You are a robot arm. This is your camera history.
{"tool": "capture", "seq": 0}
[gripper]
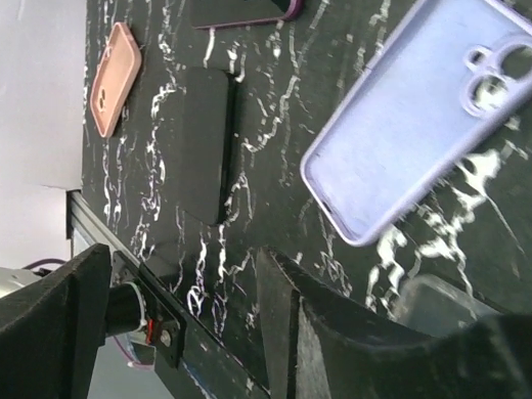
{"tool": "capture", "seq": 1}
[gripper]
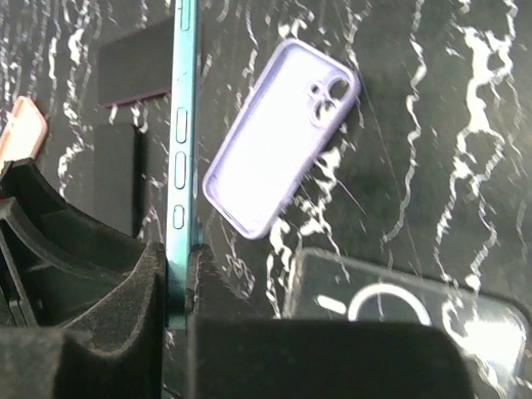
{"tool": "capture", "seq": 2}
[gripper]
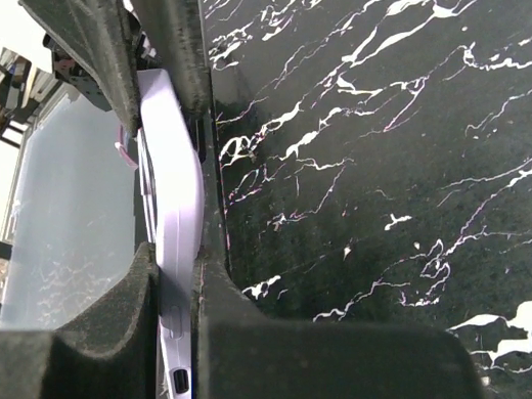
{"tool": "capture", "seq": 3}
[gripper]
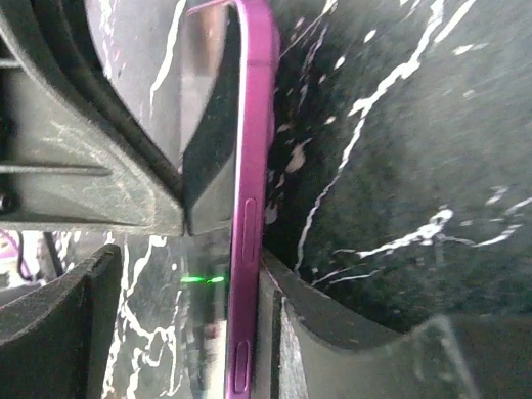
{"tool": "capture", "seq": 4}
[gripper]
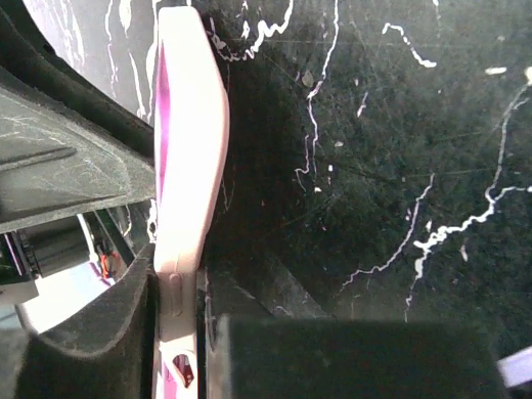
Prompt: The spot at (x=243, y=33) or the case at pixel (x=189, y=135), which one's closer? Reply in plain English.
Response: The case at pixel (x=189, y=135) is in front.

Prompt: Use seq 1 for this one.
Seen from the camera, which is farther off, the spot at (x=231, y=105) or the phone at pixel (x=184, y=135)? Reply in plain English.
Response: The spot at (x=231, y=105), I'd say.

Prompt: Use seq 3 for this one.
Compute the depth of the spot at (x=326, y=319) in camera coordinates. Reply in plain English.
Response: It's roughly 0.084 m from the lens.

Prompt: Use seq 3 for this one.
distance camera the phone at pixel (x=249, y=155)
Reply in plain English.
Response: The camera is 0.108 m from the phone at pixel (x=249, y=155).

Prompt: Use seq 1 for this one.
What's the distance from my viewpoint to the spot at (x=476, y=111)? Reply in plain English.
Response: Around 0.287 m.

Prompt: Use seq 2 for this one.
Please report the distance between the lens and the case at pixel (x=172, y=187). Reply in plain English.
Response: I'd say 0.109 m.

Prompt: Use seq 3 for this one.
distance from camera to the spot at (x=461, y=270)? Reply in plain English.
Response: I'd say 0.098 m.

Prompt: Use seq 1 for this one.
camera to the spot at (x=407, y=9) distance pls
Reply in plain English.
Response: The camera is 0.309 m from the spot at (x=407, y=9).

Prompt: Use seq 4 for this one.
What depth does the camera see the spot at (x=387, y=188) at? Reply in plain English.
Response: About 0.103 m.

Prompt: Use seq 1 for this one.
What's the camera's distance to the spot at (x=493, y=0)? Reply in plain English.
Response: That's 0.282 m.

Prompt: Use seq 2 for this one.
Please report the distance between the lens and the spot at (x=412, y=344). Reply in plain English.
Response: Roughly 0.035 m.

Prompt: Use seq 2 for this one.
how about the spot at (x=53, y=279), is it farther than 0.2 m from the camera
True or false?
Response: true

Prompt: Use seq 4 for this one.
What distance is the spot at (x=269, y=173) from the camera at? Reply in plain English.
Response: Somewhere near 0.139 m.

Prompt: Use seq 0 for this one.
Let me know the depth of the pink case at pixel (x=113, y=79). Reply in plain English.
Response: 0.579 m.

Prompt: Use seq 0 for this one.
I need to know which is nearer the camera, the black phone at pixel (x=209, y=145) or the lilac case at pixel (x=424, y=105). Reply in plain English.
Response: The closer one is the lilac case.

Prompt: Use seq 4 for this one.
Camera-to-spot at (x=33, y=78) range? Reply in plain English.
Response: Around 0.179 m.

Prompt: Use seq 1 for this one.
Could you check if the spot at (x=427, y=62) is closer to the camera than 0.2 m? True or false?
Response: false

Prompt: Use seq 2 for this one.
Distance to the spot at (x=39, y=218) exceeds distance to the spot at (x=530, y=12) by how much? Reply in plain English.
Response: Roughly 0.411 m farther from the camera.

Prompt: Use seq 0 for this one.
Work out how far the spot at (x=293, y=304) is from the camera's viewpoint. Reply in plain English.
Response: It's 0.095 m away.

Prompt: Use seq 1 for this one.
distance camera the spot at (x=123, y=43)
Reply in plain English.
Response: The spot at (x=123, y=43) sits about 0.459 m away.

